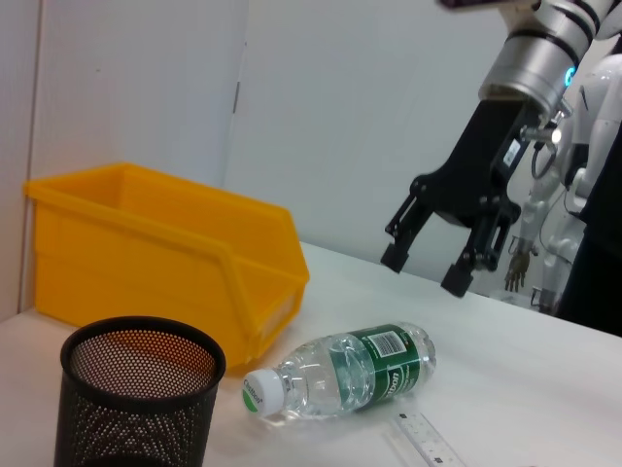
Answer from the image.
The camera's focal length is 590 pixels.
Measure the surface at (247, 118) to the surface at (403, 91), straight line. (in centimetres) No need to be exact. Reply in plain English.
Going straight from the surface at (247, 118) to the surface at (403, 91) covers 22 centimetres.

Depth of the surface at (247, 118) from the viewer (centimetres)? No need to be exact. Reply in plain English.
The depth of the surface at (247, 118) is 84 centimetres.

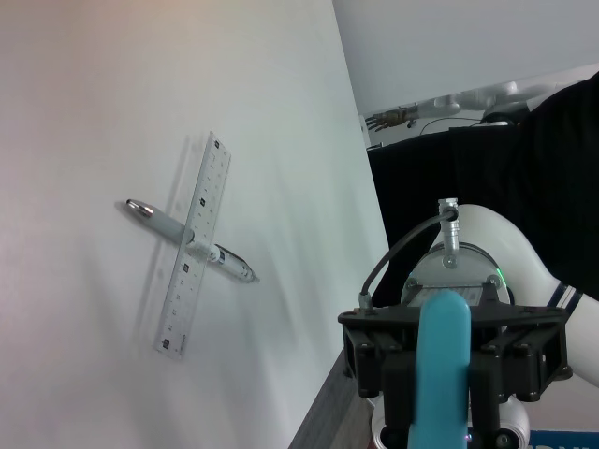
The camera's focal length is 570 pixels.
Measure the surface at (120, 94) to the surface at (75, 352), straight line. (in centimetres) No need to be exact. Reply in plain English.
Going straight from the surface at (120, 94) to the surface at (75, 352) covers 15 centimetres.

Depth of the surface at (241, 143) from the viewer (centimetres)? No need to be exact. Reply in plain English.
The depth of the surface at (241, 143) is 46 centimetres.

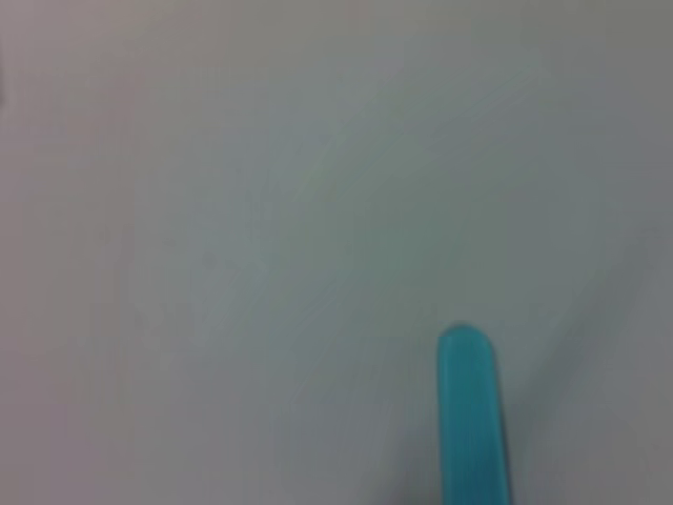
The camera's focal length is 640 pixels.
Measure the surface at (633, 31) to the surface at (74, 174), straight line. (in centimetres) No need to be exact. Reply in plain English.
Going straight from the surface at (633, 31) to the surface at (74, 174) covers 16 centimetres.

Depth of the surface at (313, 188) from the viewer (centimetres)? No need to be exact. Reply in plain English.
The depth of the surface at (313, 188) is 18 centimetres.

